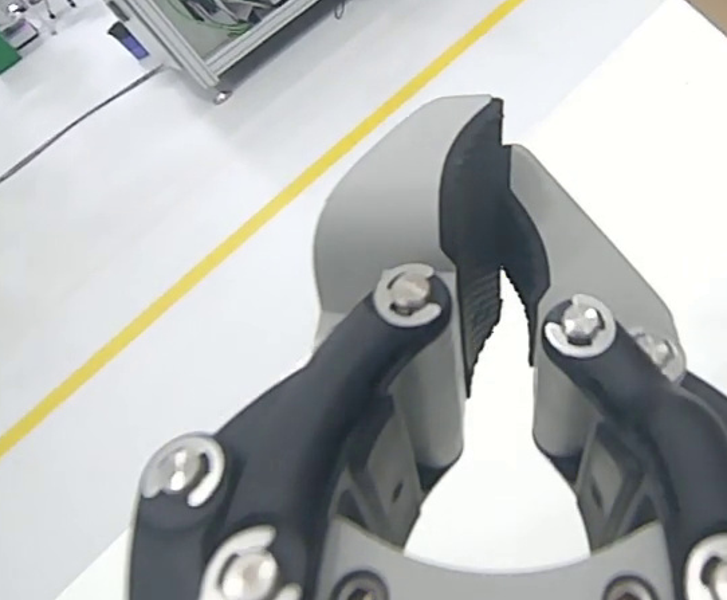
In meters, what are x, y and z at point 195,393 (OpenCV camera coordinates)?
(-0.416, 0.226, 1.806)

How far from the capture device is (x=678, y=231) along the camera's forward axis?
438 mm

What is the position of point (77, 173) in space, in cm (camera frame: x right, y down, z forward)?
(-138.6, -61.7, 333.4)

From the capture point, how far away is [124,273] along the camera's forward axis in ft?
7.941

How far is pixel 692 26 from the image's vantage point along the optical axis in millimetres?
548

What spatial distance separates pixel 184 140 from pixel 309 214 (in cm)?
115.5

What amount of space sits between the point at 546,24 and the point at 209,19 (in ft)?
5.272

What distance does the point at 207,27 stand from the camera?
9.225 feet

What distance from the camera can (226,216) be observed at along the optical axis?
226.3cm

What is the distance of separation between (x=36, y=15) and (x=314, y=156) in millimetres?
6464

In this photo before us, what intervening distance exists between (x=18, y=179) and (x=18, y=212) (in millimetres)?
450

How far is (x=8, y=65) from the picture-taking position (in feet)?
20.109

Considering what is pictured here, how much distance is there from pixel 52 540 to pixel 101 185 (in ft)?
5.600

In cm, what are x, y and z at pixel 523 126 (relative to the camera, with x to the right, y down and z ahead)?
(42.6, -45.9, 166.2)

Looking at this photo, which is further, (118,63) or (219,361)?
(118,63)

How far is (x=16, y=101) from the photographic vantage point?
5.092 meters

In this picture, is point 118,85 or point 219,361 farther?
point 118,85

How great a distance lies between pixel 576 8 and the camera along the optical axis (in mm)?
1855

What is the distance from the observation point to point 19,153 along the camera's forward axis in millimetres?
4086

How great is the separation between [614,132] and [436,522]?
1.128 feet
